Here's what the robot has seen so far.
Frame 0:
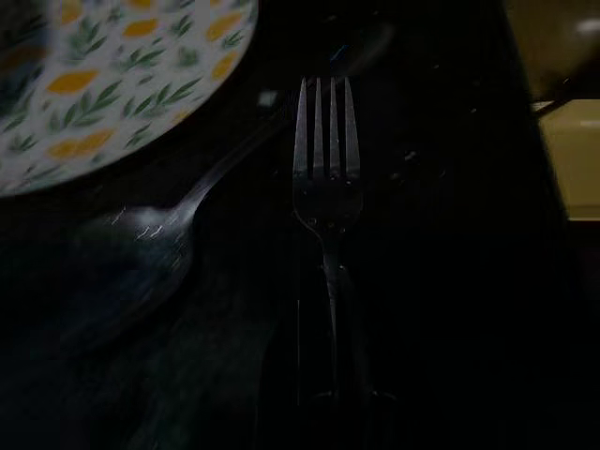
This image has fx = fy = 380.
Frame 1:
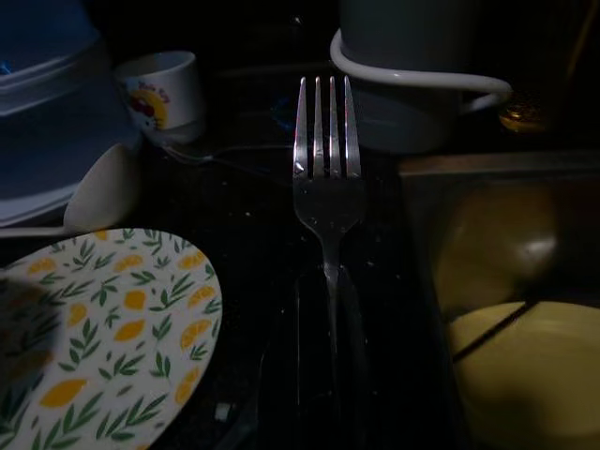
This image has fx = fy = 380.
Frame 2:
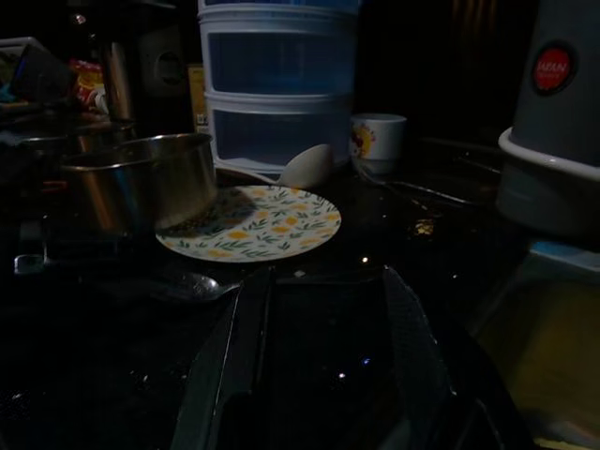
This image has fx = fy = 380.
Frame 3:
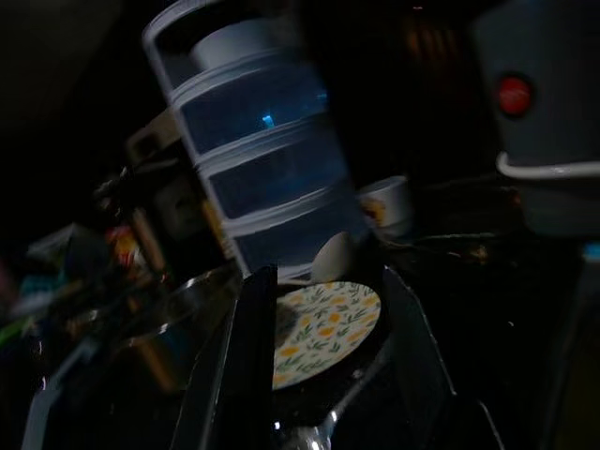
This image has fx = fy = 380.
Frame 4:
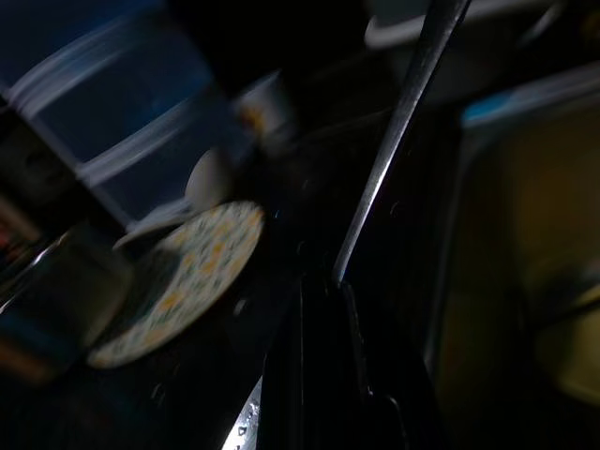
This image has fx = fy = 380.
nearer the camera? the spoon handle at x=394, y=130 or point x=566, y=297 The spoon handle at x=394, y=130
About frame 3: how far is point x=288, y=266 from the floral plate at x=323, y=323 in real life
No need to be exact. 20 cm
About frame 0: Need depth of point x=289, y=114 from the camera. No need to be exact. 15 cm
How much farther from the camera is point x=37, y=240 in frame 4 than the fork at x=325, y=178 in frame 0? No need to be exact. 57 cm
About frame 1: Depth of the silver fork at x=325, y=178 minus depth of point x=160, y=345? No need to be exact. -10 cm
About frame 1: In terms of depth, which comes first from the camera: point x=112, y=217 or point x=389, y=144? Point x=112, y=217
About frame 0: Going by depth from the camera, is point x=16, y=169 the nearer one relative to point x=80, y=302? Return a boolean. False
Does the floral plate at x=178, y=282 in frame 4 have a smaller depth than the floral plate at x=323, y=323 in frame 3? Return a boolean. True
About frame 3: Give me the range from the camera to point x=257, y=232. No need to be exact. 60 cm
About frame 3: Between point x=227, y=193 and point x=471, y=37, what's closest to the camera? Point x=471, y=37
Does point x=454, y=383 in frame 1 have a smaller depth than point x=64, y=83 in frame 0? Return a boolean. False
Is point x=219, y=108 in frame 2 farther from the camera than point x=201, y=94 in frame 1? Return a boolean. True
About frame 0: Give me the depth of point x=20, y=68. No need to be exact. 17 cm
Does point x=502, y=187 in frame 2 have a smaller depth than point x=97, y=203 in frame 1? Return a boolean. False
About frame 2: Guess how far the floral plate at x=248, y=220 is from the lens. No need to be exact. 40 cm
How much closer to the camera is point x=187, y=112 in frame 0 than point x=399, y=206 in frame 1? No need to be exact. 15 cm
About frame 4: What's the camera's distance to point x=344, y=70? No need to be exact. 50 cm
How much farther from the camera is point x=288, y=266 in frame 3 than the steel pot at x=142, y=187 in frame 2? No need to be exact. 25 cm
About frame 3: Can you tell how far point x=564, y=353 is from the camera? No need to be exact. 28 cm
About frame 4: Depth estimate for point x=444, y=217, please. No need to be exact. 26 cm
